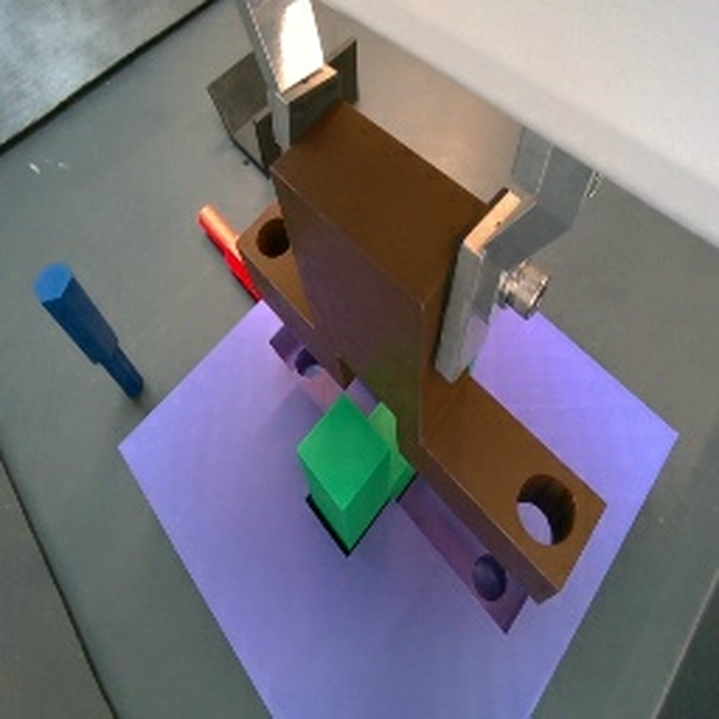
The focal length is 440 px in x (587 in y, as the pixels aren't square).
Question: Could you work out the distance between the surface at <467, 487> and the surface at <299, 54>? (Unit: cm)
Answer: 13.3 centimeters

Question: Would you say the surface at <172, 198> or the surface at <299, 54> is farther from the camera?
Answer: The surface at <172, 198>

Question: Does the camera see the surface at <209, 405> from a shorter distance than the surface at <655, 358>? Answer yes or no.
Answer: Yes

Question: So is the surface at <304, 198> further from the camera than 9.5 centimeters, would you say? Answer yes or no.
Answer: Yes

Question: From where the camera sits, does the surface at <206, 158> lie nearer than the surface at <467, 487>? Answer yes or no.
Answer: No

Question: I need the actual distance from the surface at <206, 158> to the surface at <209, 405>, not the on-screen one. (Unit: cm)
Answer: 24.4 centimeters

